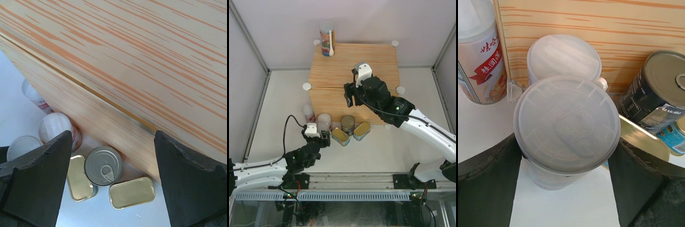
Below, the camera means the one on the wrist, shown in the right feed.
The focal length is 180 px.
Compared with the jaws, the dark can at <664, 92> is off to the right.
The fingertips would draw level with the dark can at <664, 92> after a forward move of 0.051 m.
